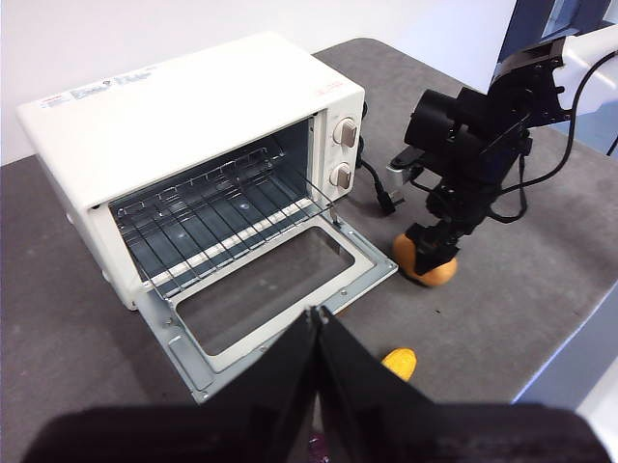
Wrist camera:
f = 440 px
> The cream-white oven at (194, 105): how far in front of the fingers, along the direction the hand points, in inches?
16.7
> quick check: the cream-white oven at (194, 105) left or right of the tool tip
left
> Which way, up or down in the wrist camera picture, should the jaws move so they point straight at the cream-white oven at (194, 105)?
up
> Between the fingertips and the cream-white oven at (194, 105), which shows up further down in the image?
the fingertips
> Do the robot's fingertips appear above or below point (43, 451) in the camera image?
above
